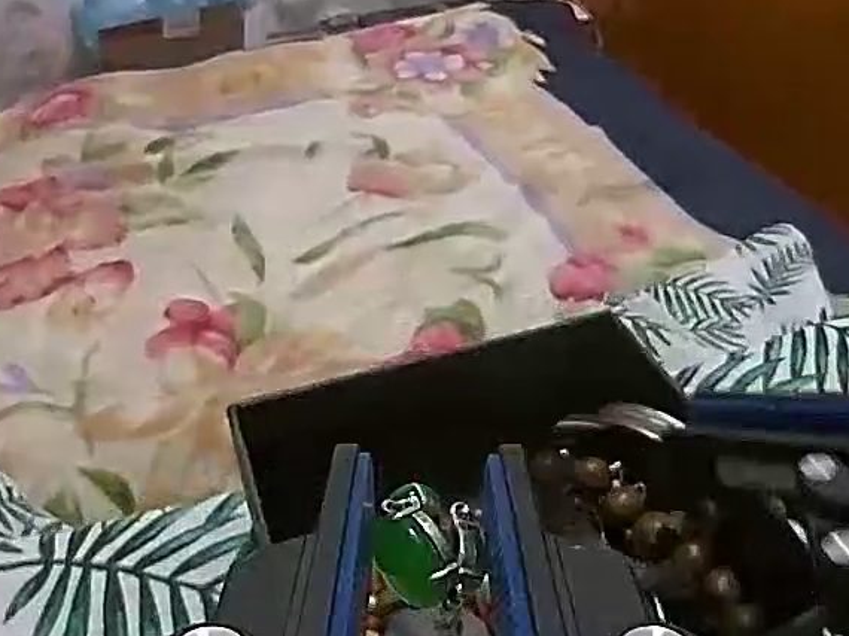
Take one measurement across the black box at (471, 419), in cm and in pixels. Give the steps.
Physical span ≈ 13.1 cm
Edge pixels: (243, 476), (662, 372)
Apparent span = √((662 − 243)² + (476 − 372)²) = 432 px
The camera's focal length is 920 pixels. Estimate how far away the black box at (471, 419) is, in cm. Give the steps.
Depth = focal length × physical span / apparent span = 920 × 13.1 / 432 = 27.9 cm
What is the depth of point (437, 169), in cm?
108.7
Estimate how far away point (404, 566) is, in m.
0.12
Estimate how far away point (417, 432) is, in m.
0.28
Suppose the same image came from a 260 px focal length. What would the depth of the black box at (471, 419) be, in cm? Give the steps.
Depth = focal length × physical span / apparent span = 260 × 13.1 / 432 = 7.9 cm
